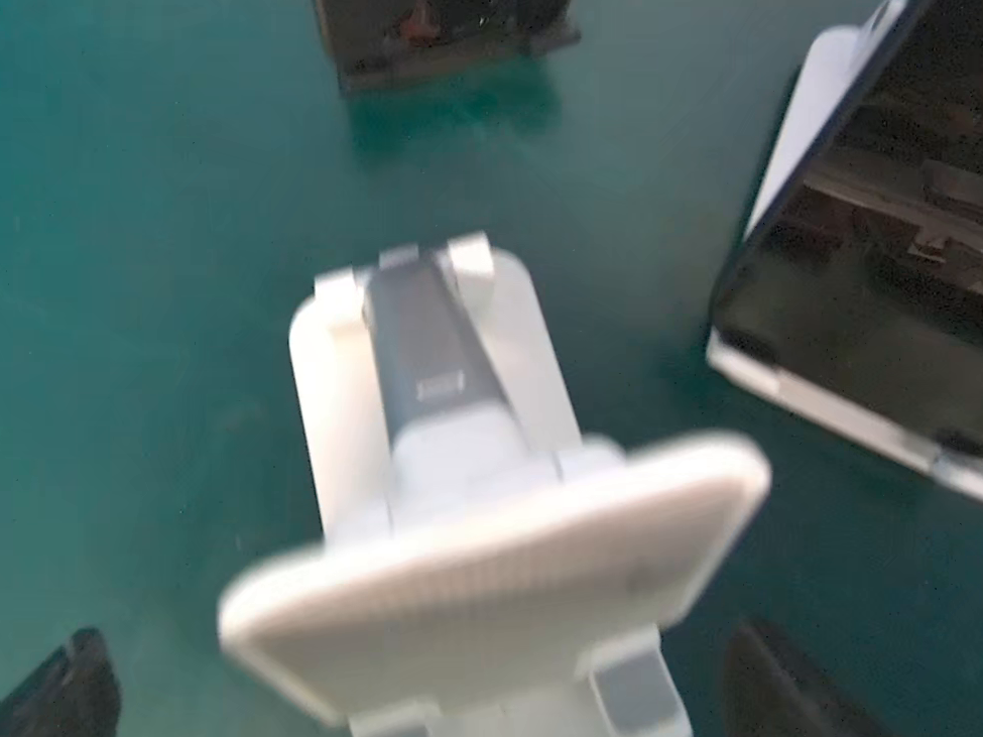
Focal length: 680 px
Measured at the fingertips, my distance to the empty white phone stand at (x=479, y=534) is 1.4 inches.
